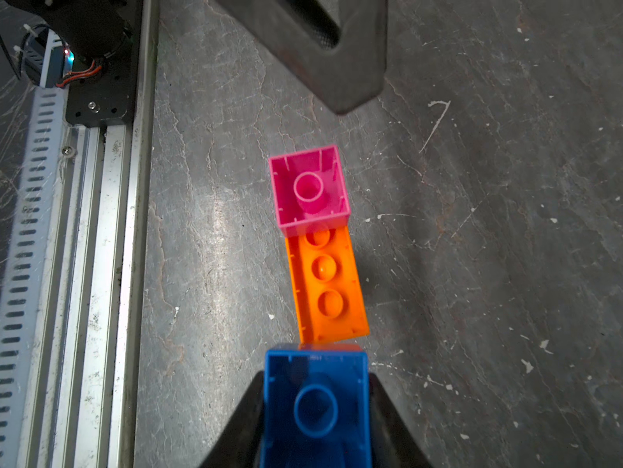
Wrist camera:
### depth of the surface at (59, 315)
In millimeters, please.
265 mm

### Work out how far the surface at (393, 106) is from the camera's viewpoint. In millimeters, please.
288 mm

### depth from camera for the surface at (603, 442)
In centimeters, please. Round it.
21 cm

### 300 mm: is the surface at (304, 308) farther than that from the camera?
no

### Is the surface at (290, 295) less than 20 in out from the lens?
yes

